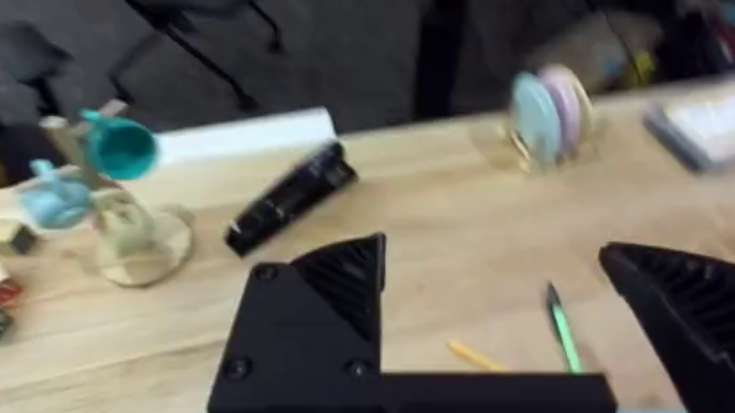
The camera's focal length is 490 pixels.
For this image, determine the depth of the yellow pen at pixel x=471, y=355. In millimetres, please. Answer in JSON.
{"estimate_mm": 493}
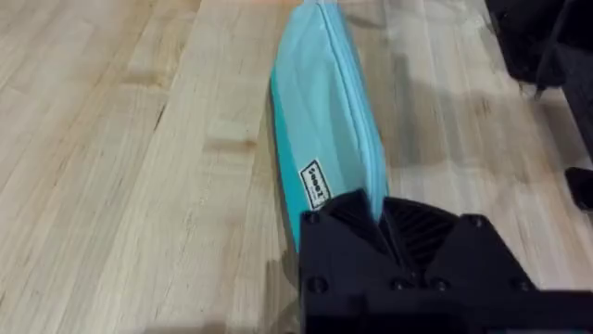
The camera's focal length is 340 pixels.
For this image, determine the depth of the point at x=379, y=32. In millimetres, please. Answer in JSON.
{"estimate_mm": 409}
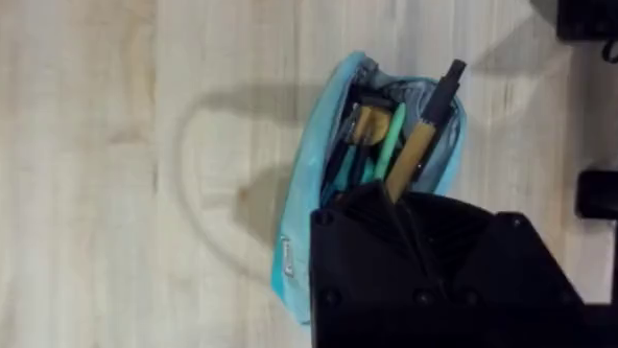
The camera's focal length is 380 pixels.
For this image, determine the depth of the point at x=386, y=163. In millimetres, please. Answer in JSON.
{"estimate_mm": 334}
